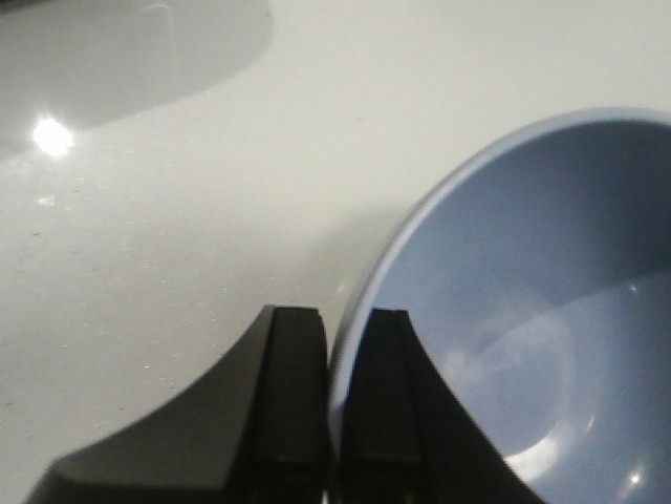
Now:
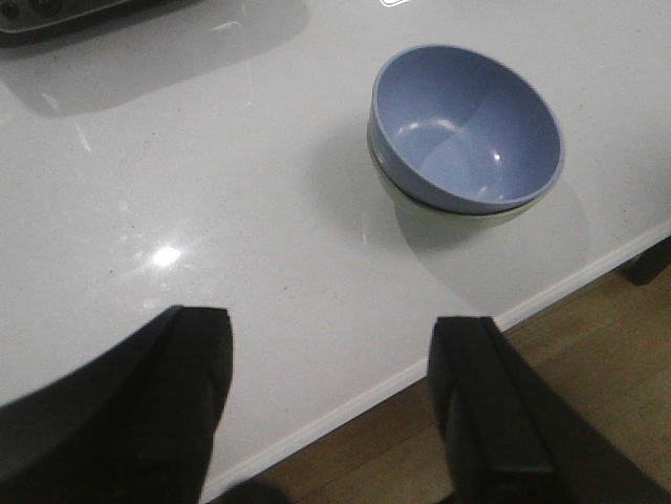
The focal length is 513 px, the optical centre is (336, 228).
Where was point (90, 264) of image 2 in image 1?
out of view
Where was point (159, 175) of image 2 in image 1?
[52, 311]
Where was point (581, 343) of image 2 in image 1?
hidden
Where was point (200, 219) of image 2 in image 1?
[117, 388]
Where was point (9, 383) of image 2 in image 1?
out of view
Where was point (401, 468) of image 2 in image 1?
hidden
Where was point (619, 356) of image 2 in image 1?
hidden
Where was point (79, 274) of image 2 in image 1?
out of view
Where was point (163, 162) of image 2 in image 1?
[56, 287]
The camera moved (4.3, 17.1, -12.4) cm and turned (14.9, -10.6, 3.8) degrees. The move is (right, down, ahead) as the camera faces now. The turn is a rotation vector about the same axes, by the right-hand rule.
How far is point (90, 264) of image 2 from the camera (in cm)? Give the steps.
Same point in image 1: out of view, so can't triangulate
Estimated depth ≈ 37.2 cm
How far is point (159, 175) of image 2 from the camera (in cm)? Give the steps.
Same point in image 1: (52, 311)
Lens distortion: small
With the camera's turn undone = (52, 311) rotated by (-14.9, 10.6, -3.8) degrees = (159, 461)
Shift in y = 461 - 175 = 286 px
Pixels from centre = 461 - 228 = 233 px
Depth = (focal length * move down - pixels from centre * move ahead) / shift = (513 * 17.1 - 233 * (-12.4)) / 286 = (8772.3 - (-2889.2)) / 286 = 11661.5 / 286 = 40.8 cm
